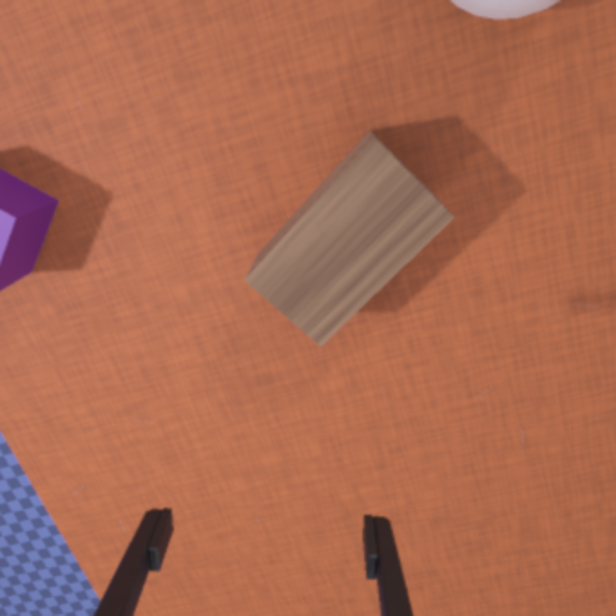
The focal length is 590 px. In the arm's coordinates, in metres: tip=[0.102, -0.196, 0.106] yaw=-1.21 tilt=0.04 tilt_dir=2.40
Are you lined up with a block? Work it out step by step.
Block: pixel (346, 240)
Spot straight below the gripper: (304, 304)
Gap right in the image ≈ 0.018 m
Gap up in the image ≈ 0.042 m
Image right, in the arm's axes = (cos(yaw), sin(yaw)) = (cos(-1.21), sin(-1.21)) = (0.353, -0.936)
Image up, in the arm's axes = (-sin(yaw), cos(yaw)) = (0.936, 0.353)
Move = gap right × image right + gap up × image up = 0.018 × (0.353, -0.936) + 0.042 × (0.936, 0.353) = (0.046, -0.002) m
Target = tip + move = (0.102, -0.196) + (0.046, -0.002) = (0.148, -0.198) m
Length of the move = √(0.046² + (-0.002)²) = 0.046 m
Lined up (within 0.02 m)? 0.046 ≥ 0.02, so no
